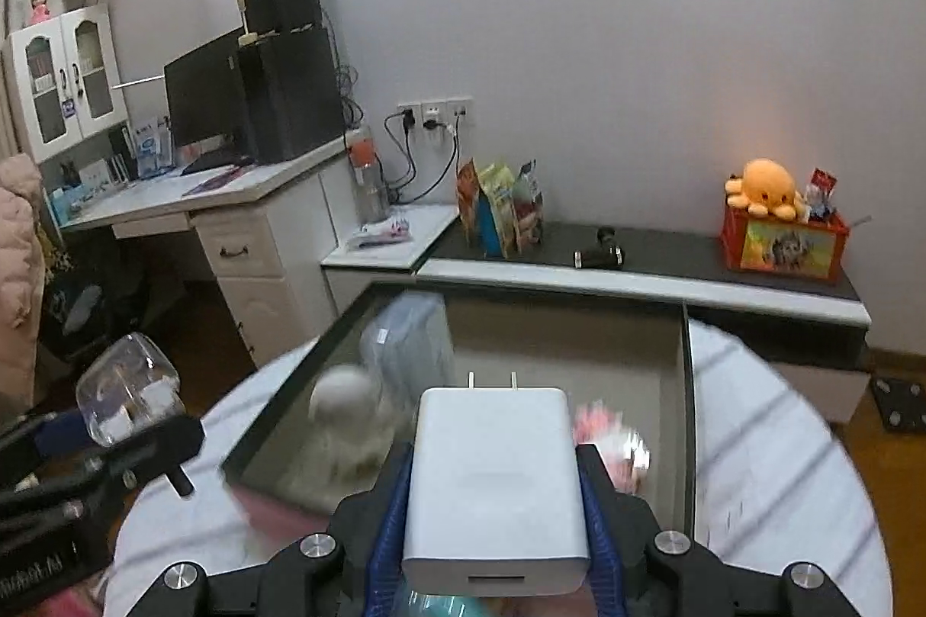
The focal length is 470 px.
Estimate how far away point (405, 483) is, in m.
0.101
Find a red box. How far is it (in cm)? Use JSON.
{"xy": [773, 245], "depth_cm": 99.0}
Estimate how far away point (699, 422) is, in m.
0.315
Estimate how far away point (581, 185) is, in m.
1.284
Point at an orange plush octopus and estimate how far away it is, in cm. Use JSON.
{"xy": [764, 190], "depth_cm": 93.4}
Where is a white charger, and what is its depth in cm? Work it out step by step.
Position in the image: (493, 507)
Edge pixels: (409, 486), (580, 486)
Apparent size = 580 - 409 = 171 px
Real size ≈ 3.7 cm
Depth = focal length × real size / apparent size = 470 × 3.7 / 171 = 10.2 cm
